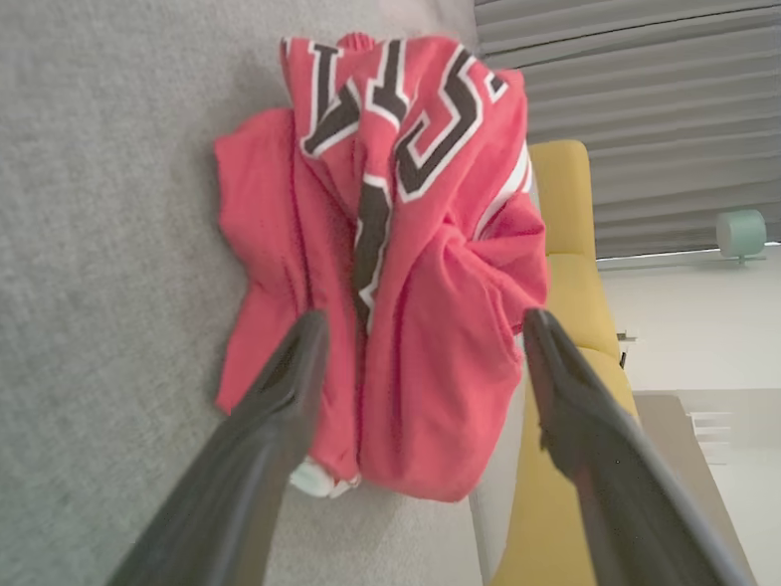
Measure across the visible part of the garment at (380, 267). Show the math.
Real span ≈ 11.2 cm
Edge pixels: (245, 267), (546, 267)
Span in the image = 546 - 245 = 301 px
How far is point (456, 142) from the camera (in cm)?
14.5
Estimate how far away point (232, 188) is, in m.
0.145
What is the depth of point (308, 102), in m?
0.147
